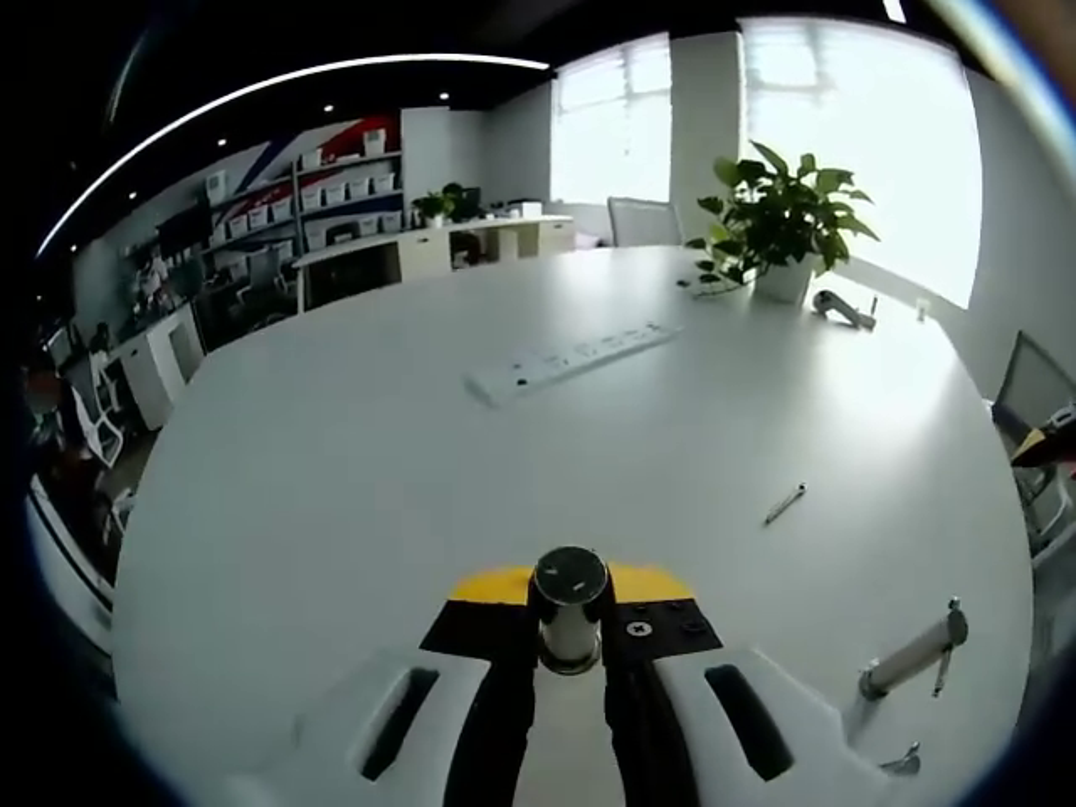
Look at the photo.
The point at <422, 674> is 9.8 cm above the table.
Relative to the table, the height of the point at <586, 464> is 0.0 cm.
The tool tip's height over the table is 5.7 cm.
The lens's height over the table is 17.1 cm.
